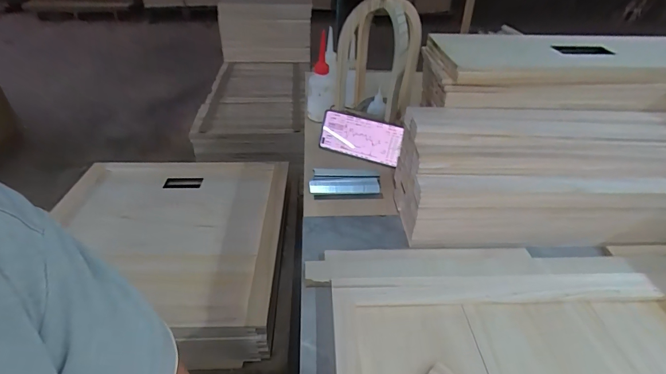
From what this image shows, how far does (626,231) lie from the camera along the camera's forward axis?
483 mm

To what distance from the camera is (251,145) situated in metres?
1.32

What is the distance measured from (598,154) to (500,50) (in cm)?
23.2

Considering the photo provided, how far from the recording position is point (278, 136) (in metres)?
1.30

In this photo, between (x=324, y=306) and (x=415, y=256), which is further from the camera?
(x=415, y=256)

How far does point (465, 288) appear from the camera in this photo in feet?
1.39

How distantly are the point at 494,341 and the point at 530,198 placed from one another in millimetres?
195

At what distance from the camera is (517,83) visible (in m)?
0.50

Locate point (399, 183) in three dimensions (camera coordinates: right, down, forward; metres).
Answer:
(0.106, -0.005, 0.562)

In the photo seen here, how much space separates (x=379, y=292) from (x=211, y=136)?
1.05 meters

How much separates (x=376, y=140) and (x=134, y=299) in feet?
1.56

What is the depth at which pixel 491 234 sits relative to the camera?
480mm

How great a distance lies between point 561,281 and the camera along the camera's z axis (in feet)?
1.43

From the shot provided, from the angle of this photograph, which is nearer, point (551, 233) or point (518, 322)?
point (518, 322)

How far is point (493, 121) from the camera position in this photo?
1.633 ft

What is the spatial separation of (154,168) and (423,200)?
0.71m

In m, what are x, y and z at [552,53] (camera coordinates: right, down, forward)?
(0.347, -0.211, 0.565)

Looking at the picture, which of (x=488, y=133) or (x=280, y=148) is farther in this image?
(x=280, y=148)

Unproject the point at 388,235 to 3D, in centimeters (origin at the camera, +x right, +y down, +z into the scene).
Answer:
(8.3, 7.3, 52.5)

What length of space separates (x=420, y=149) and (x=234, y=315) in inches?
15.36

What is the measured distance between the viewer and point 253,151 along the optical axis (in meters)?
1.34

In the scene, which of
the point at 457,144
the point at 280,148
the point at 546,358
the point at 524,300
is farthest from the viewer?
the point at 280,148

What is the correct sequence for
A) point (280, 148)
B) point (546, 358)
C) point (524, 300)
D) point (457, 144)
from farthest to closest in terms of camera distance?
point (280, 148) → point (457, 144) → point (524, 300) → point (546, 358)
